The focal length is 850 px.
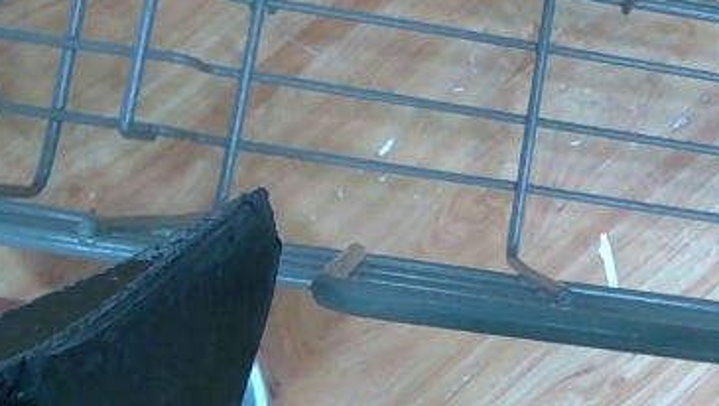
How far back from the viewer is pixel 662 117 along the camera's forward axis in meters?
0.347

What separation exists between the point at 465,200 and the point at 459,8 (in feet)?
0.266

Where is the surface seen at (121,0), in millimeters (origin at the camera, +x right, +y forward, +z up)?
(-96, 369, 84)

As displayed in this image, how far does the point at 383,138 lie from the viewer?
358mm

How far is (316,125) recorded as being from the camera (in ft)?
1.183

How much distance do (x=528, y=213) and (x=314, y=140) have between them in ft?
0.308

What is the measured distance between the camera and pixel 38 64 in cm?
37.1

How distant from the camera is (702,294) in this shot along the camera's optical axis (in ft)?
1.132

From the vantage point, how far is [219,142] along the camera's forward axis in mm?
361

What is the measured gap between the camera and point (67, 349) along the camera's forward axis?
0.294ft

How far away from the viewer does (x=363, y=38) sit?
14.14 inches

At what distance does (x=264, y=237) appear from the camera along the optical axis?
14.8 cm

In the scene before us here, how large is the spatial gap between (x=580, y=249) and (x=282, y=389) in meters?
0.132

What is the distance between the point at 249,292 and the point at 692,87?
0.267 metres

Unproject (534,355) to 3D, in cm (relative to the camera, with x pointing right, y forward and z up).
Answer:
(7.3, 35.1, -6.3)

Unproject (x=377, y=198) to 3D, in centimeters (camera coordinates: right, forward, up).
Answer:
(0.9, 35.8, 0.2)

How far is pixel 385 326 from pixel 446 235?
0.044 m

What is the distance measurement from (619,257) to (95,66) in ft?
0.753
